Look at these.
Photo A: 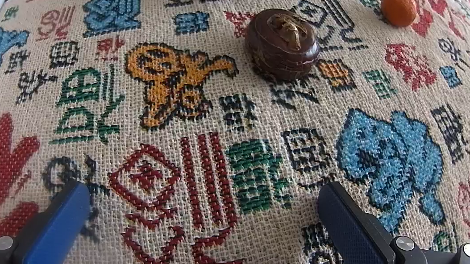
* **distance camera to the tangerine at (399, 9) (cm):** 15.9
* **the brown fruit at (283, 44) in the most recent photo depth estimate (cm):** 13.0
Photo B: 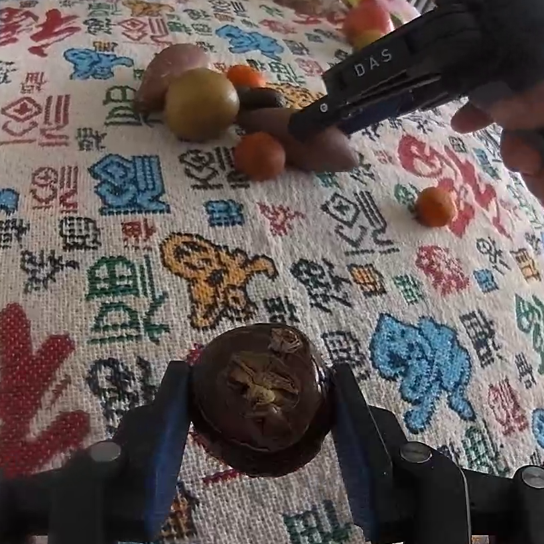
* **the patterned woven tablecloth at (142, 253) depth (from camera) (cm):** 20.7
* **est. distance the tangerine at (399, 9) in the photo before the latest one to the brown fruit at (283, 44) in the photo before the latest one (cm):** 12.0
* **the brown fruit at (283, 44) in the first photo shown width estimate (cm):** 4.0
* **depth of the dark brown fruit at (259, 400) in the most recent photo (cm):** 10.1
